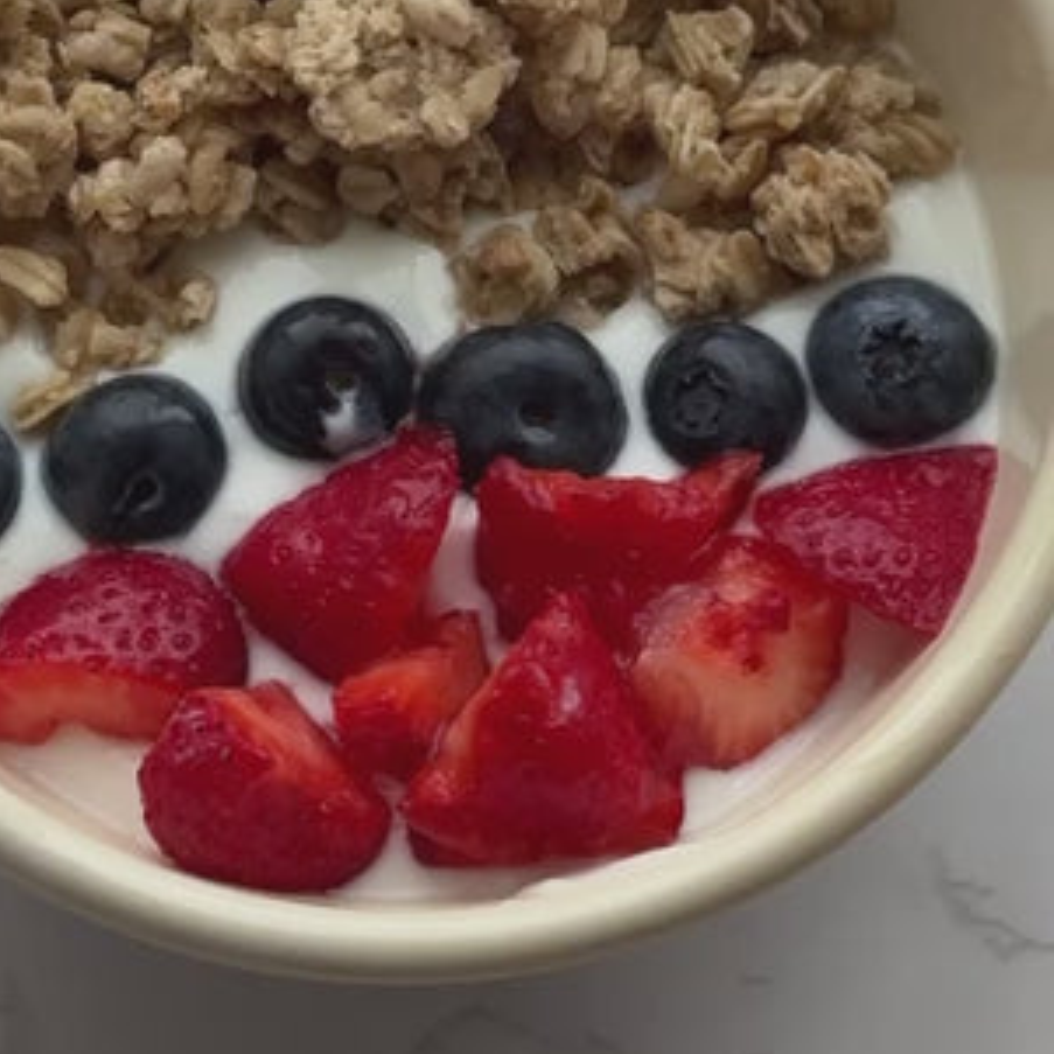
Along the viewing direction, how far away is the white yogurt at (274, 477) (centimeters)?
Answer: 41.7 centimetres
Please tell me the depth of the crunchy oat topping at (369, 75) as seen from the camera. (in centimeters)
Answer: 41.3 centimetres
does the strawberry piece at (96, 649) exceed 30 centimetres in distance from the camera
Answer: yes
What depth does the camera see the blueberry at (527, 400) at (centimeters)?
Answer: 41.1 centimetres
Has the point at (57, 488) got more than 70 centimetres of space between it and the camera?
Answer: no
Please compute the straight-line distance between the white yogurt at (274, 477) and the strawberry piece at (96, 649). (in centimeters)
Answer: 2.3 centimetres
How far does the blueberry at (527, 400) sit from the crunchy oat topping at (369, 75) (centimeters)?
Answer: 3.1 centimetres
what is distance between the point at (103, 236) and the point at (411, 358)
(in centimeters)
Answer: 2.8 centimetres
